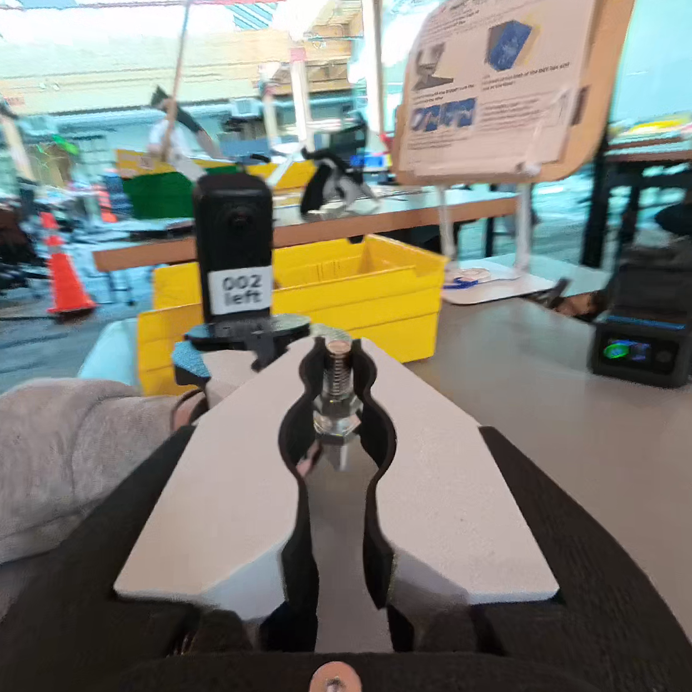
[request] Please report how much more distance separates the camera from the small screen at 644,343 than from the nut at 335,415. Measure in centimetres. Just the number.
[reply] 23.4
[request] Please report how much more distance separates the camera from the point at 486,246 than from the bolt at 335,375. Measure in centimetres. Just the number.
[reply] 308.8
[request] Please report how much more distance separates the camera from the stand at 499,66 than from the point at 382,277. Measure in centimetres. Just the number.
[reply] 21.4
[request] Please report how much more distance separates the camera from the point at 553,32 than from the point at 0,612. Measure in centimetres. Just the number.
[reply] 34.3
[request] From this vantage point, how far off is the point at 322,362? Measure in centimetres. Just the number.
[reply] 13.1
